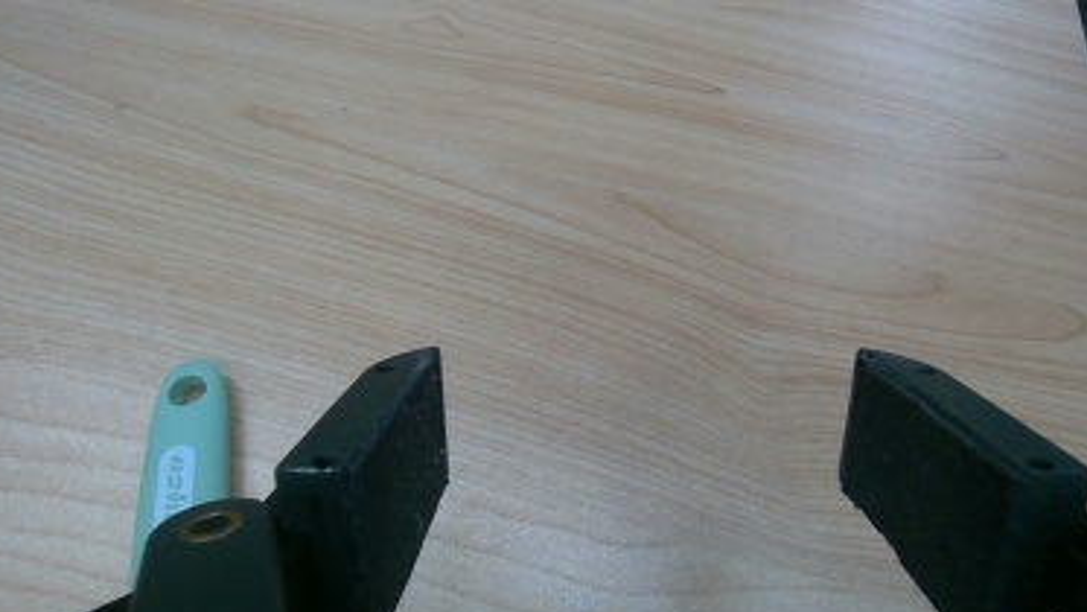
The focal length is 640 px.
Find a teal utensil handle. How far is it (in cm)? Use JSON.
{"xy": [185, 473], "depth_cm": 13.2}
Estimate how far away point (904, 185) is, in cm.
20.2
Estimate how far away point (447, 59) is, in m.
0.210
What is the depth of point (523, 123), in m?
0.199
